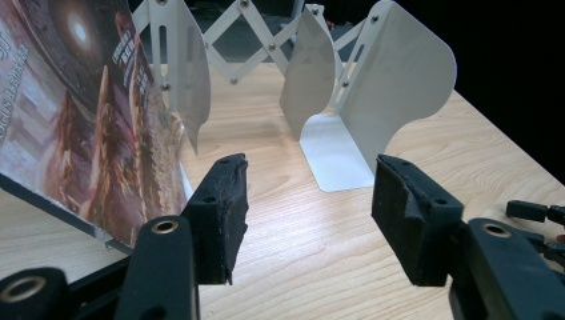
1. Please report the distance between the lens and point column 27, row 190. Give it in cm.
10.0 centimeters
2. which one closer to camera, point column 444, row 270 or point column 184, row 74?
point column 444, row 270
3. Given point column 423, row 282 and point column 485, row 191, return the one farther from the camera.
point column 485, row 191
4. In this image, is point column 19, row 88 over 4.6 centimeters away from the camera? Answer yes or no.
yes
